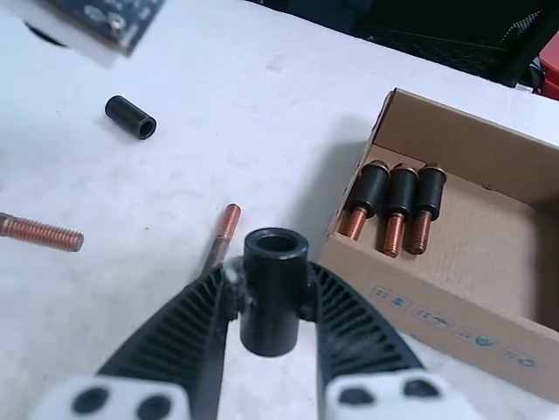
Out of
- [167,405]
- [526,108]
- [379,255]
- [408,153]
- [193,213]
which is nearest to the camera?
[167,405]

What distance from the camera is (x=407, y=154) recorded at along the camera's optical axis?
284mm

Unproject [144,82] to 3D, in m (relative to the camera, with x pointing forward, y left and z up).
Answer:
(0.309, 0.112, 0.100)

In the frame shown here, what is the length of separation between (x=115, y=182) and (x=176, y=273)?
0.077m

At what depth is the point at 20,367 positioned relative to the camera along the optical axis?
0.581 ft

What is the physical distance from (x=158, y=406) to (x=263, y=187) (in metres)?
0.193

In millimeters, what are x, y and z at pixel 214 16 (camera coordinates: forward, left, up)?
(380, 70, 186)

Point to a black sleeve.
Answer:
(272, 298)

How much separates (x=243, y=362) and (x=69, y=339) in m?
0.083

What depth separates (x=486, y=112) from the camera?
1.105 feet

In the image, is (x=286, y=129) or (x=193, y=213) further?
(x=286, y=129)

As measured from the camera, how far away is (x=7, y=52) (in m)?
0.315

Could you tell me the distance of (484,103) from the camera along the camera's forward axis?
13.54 inches

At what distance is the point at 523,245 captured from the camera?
0.825 ft

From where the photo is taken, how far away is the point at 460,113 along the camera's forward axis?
9.97 inches

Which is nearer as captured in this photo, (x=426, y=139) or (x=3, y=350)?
(x=3, y=350)

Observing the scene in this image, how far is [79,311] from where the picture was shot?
0.196 metres

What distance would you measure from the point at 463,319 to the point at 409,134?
0.139 m
